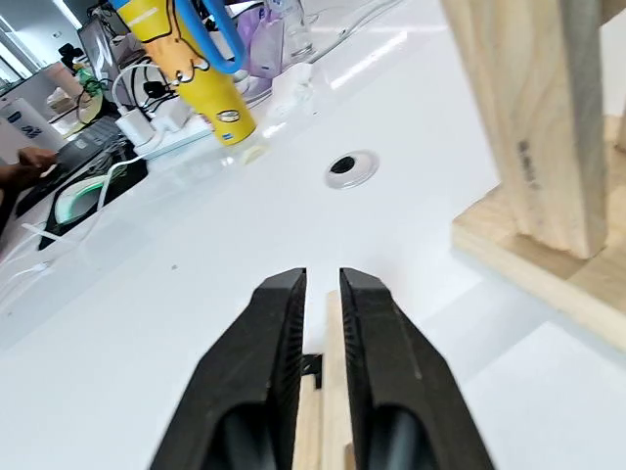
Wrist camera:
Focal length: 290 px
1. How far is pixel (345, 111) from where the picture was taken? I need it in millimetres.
395
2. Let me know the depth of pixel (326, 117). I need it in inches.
16.0
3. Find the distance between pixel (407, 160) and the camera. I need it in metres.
0.285
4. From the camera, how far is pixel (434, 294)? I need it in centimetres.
18.9
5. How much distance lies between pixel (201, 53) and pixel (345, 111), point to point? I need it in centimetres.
20.3
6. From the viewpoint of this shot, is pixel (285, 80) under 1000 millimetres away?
Yes.
